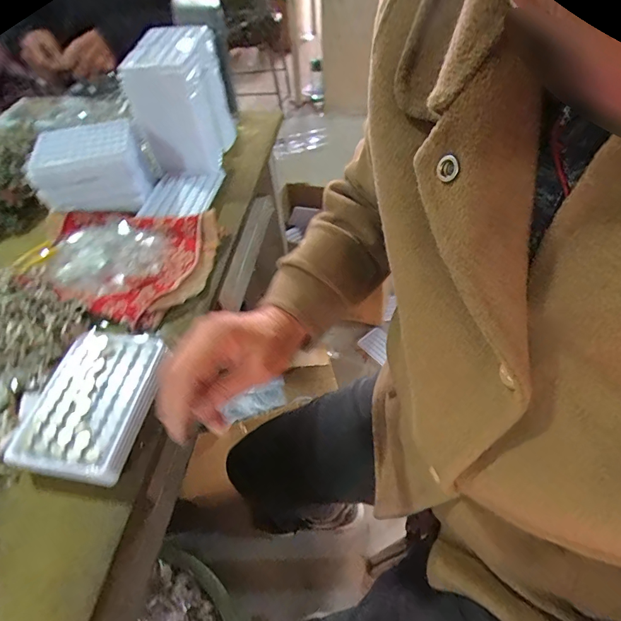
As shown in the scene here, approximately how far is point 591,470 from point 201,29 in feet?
2.14

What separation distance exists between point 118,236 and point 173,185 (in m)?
0.13

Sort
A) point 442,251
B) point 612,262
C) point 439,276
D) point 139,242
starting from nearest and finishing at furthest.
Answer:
point 612,262, point 442,251, point 439,276, point 139,242

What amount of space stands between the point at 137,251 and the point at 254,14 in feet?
5.25

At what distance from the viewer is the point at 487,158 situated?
166 mm

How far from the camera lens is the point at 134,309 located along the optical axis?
0.44m

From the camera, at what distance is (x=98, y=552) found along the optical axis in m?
0.31

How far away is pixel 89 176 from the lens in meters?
0.50

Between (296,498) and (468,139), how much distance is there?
0.52 metres

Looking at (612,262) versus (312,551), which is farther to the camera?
(312,551)

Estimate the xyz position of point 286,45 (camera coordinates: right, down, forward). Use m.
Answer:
(-0.123, -1.371, 2.053)

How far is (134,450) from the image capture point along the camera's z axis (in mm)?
353

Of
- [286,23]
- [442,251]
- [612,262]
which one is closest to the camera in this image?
[612,262]

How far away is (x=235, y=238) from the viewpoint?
1.725ft

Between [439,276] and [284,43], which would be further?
[284,43]

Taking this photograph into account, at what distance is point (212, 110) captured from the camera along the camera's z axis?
1.893ft

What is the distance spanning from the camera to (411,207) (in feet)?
0.77

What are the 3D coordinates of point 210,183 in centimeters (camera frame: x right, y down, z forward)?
(-14.8, -18.8, 58.6)

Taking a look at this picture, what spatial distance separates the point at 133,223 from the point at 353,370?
84.9 centimetres

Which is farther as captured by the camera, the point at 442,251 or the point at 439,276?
the point at 439,276

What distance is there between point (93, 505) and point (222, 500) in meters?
0.65

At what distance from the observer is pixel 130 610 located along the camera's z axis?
0.39 m

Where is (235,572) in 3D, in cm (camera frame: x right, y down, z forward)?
(-16.6, 58.2, 87.9)
